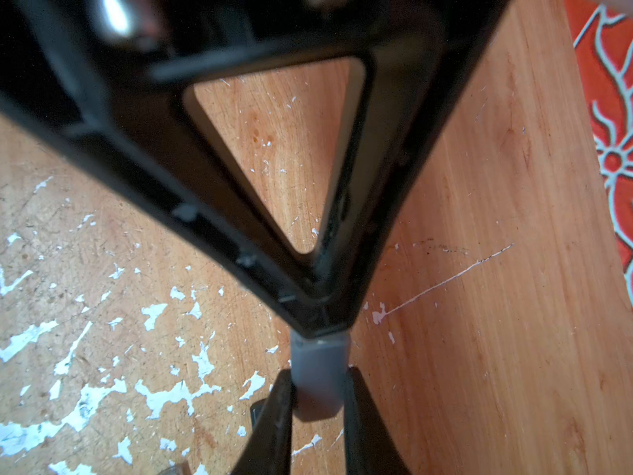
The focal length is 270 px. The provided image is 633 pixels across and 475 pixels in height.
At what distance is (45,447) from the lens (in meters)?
0.152

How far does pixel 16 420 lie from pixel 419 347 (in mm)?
268

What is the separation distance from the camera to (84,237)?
6.48 inches

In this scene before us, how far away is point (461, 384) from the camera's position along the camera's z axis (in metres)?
0.246

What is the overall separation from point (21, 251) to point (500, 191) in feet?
1.289

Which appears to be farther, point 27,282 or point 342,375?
point 27,282

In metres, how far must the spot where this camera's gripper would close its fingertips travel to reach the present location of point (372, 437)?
0.032

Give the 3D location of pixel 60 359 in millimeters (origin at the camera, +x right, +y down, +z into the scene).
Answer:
(-148, 65, 157)

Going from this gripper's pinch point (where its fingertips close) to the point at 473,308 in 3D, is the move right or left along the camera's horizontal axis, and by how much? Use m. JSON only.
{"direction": "right", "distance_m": 0.150}

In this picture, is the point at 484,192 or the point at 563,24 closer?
the point at 484,192

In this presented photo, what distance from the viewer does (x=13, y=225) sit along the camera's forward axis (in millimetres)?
154

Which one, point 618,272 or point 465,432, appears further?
point 618,272

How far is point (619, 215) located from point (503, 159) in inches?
8.89

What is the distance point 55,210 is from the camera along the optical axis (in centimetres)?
16.1

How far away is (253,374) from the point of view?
18.9cm

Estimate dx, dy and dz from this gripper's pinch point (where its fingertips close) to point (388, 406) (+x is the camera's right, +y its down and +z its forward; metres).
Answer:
(0.057, 0.080, 0.124)

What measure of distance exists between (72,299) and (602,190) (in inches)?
21.98

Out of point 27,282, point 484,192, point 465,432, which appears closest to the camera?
point 27,282

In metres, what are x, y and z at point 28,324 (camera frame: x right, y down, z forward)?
(-0.163, 0.046, 0.153)

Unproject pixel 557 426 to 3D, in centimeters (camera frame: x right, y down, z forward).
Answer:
(25.5, 18.6, 28.1)

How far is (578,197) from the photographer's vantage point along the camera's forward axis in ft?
1.068

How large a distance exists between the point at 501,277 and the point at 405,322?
12.4 centimetres

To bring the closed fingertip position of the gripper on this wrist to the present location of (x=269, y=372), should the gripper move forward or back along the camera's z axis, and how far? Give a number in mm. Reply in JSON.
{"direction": "forward", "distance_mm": 96}

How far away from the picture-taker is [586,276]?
0.318 metres

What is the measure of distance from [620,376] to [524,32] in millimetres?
411

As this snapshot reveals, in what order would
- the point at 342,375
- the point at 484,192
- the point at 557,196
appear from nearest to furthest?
the point at 342,375
the point at 484,192
the point at 557,196

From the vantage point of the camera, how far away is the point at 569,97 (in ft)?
1.100
